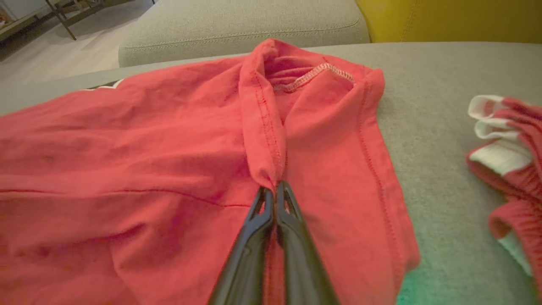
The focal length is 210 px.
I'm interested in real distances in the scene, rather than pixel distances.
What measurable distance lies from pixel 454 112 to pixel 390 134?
0.212 feet

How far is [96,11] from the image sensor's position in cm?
212.6

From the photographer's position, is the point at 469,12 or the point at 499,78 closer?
the point at 499,78

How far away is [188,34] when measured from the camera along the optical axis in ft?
1.435

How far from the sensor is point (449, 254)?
109 millimetres

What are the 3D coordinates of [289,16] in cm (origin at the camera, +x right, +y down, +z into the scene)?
(3.7, -31.0, 41.7)

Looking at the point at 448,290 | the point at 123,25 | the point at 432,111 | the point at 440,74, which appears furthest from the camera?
the point at 123,25

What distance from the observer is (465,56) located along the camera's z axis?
0.229 metres

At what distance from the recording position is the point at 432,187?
0.429 feet

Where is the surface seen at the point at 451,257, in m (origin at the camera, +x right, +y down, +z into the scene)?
(0.095, 0.046, 0.108)

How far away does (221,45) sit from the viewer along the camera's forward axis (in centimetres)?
42.0

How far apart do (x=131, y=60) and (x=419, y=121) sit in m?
0.560

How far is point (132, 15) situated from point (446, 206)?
258.7 cm

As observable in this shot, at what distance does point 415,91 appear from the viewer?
0.191m

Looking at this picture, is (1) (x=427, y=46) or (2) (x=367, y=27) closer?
(1) (x=427, y=46)

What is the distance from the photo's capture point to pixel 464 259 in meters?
0.106

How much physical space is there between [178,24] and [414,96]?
1.672 ft

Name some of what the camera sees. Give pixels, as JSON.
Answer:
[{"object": "collar", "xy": [313, 76]}]
